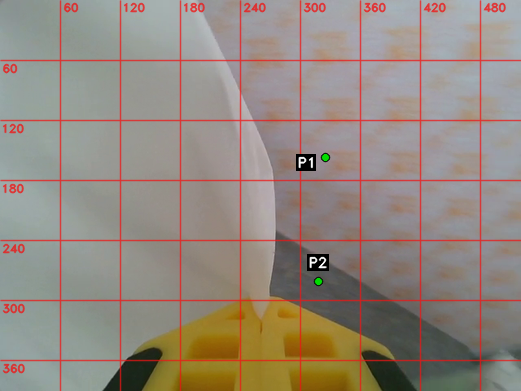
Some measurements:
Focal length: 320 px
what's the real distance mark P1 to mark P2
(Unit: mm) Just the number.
277
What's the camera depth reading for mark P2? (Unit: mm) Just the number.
678
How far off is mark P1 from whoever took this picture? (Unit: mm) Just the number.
555
